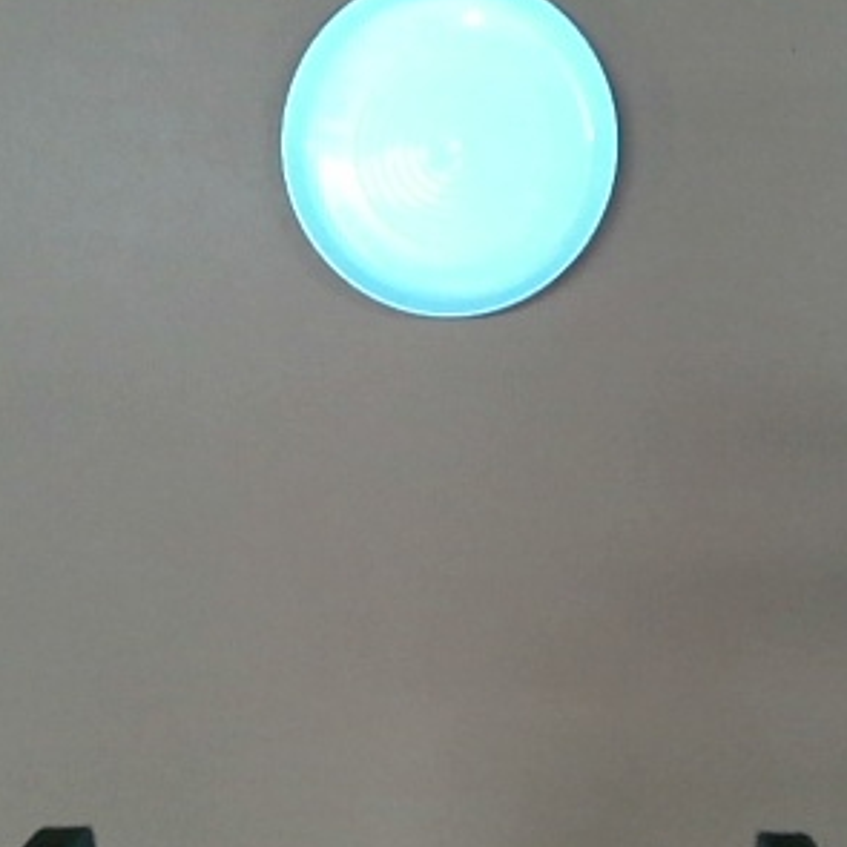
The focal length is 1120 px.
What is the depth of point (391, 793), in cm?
70.4
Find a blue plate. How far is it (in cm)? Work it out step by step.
Pixel: (449, 124)
Endpoints: (282, 142), (615, 142)
Size in the image = 615 - 282 = 333 px
Physical size ≈ 18.5 cm
Depth = focal length · physical size / size in the image = 1120 · 18.5 / 333 = 62.2 cm
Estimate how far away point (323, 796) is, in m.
0.707
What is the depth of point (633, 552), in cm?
66.9
